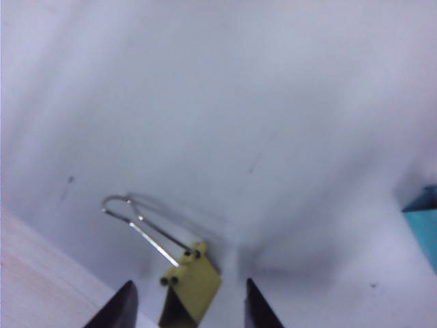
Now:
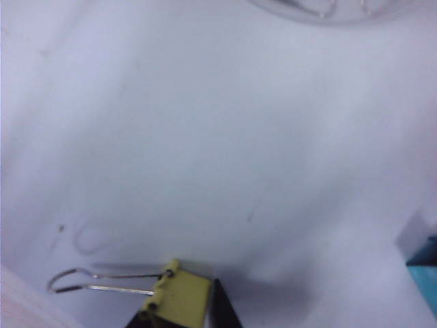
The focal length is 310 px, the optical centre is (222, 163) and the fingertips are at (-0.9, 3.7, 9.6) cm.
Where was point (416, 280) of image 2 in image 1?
[412, 226]
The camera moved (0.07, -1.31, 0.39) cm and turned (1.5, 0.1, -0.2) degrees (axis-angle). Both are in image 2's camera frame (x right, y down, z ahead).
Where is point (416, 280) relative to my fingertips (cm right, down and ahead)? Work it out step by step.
In image 1: (412, 226)
Lens distortion: small
Corrected for the turn = (412, 226) rotated by (-1.5, -0.1, 0.2) degrees = (412, 235)
Disparity in y = 235 - 280 = -45 px
Pixels from centre = 235 - 163 = 72 px
Depth = (focal length * move down - pixels from centre * move ahead) / disparity = (310 * (-1.31) - 72 * 0.39) / (-45) = (-406.1 - 28.08) / (-45) = -434.18 / (-45) = 9.6 cm
Right of the camera = (x - centre x) * depth / focal length = (416 - 222) * 9.6 / 310 = 6.0 cm
Down from the camera = (y - centre y) * depth / focal length = (280 - 163) * 9.6 / 310 = 3.6 cm
Offset = (right, down, depth) - fingertips = (6.0, 3.6, 9.6) - (-0.9, 3.7, 9.6) = (6.9, -0.1, 0.0) cm
Between the fingers? no
